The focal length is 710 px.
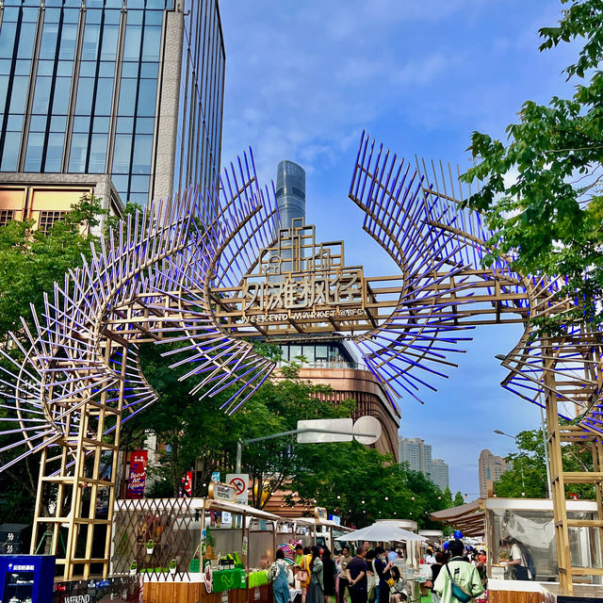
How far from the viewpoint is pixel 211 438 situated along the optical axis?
22016mm

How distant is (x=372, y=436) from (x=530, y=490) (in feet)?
82.2

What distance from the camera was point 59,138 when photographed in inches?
1959

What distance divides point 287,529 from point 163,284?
15.8 meters

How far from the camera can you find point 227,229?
35.2 feet

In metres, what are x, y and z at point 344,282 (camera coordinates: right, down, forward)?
(0.63, -0.28, 10.54)

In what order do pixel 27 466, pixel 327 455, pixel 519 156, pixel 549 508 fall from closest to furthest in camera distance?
pixel 519 156 → pixel 549 508 → pixel 27 466 → pixel 327 455

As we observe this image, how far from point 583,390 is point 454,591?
4.28 meters

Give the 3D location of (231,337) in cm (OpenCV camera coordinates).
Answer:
(-113, 58, 1149)

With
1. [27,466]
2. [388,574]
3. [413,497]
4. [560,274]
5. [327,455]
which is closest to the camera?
[560,274]

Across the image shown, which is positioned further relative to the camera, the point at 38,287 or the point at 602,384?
the point at 38,287

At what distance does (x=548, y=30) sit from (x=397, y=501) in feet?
166

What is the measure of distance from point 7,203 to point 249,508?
78.4 feet

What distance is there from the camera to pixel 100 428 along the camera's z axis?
40.5 ft

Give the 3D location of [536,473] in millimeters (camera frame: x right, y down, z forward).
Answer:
(12805, 9366, 38938)

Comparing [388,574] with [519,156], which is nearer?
[519,156]

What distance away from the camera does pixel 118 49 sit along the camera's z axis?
5281 cm

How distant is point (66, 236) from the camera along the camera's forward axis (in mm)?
21203

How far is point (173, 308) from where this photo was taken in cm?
1165

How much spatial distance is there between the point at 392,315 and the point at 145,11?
50.7 m

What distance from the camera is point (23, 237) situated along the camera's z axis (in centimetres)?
2303

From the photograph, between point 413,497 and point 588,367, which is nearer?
point 588,367

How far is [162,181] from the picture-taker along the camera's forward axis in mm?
49812
